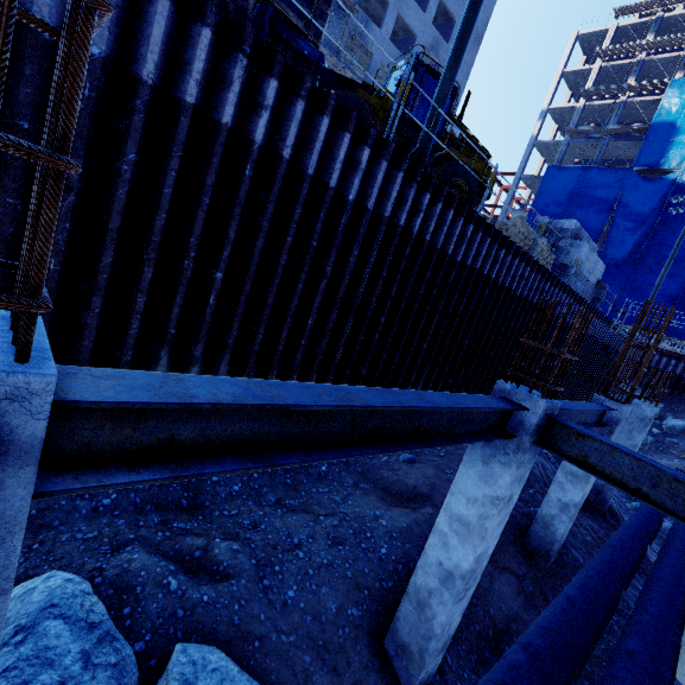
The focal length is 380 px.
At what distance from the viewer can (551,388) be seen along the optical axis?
426 centimetres

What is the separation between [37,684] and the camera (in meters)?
2.56

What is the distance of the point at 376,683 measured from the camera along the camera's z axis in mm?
4804

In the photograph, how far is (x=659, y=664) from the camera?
4849mm

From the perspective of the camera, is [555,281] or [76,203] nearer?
[76,203]

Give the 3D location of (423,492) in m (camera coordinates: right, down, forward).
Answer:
(1.81, 3.34, 8.36)

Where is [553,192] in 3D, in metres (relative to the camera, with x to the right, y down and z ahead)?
(22.81, -16.04, 40.81)

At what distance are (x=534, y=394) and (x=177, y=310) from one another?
5.04m

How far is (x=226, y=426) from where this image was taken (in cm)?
193

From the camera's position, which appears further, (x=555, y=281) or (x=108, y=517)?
(x=555, y=281)

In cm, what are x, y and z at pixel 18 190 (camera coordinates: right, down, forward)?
(-353, -165, 425)

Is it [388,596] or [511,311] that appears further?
[511,311]

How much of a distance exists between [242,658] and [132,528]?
2.08 meters

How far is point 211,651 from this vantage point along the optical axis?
3.68 metres

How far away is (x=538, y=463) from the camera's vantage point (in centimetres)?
1175

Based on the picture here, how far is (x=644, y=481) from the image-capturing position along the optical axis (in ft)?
12.2

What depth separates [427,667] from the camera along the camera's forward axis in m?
4.94

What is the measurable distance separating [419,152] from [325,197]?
11.3 feet

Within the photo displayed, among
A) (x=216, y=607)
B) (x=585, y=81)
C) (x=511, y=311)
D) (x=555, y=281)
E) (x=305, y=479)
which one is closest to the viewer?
(x=216, y=607)

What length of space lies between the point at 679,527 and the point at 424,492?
806 centimetres

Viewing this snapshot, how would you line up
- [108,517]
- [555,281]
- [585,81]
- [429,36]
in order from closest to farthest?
[108,517], [555,281], [429,36], [585,81]

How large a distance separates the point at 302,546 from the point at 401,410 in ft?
13.3

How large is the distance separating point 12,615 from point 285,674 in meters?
2.84
